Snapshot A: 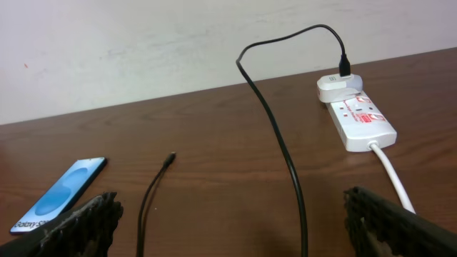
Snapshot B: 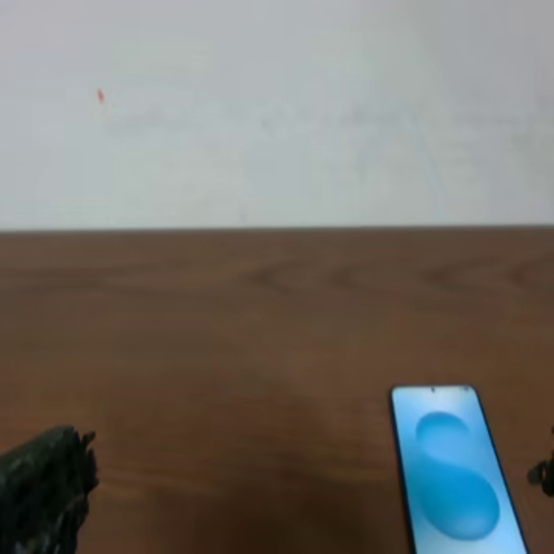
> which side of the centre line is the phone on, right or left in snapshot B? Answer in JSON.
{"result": "right"}
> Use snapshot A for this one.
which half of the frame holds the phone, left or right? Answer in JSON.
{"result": "left"}
